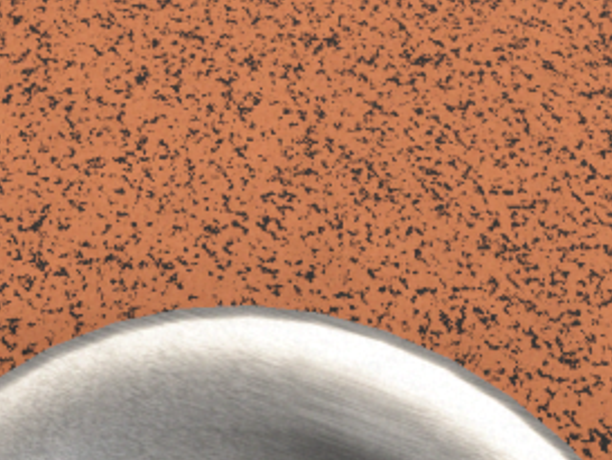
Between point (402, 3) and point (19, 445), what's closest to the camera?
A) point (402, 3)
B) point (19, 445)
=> B)
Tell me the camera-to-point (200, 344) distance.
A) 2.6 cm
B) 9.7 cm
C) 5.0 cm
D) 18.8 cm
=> D)
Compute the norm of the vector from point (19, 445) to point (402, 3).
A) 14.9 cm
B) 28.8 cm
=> A)
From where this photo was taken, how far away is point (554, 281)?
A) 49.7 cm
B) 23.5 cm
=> B)
